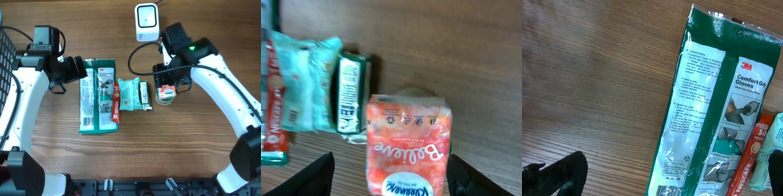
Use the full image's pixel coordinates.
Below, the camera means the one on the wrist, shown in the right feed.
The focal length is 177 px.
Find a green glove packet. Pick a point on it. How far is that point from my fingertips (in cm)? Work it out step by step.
Where the fingertips would meet: at (677, 161), depth ≈ 9.5 cm
Green glove packet: at (722, 109), depth ≈ 23.4 cm
Ahead = object depth − fingertip depth = 23.4 − 9.5 = 13.9 cm
Right of the fingertips ≈ 5.9 cm
Down from the fingertips ≈ -2.0 cm
Total distance = √(ahead² + right² + down²) = √(13.9² + 5.9² + (-2.0)²) = 15.2 cm
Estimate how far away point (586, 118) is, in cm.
22.9
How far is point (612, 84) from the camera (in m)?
0.23
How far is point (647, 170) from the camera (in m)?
0.25
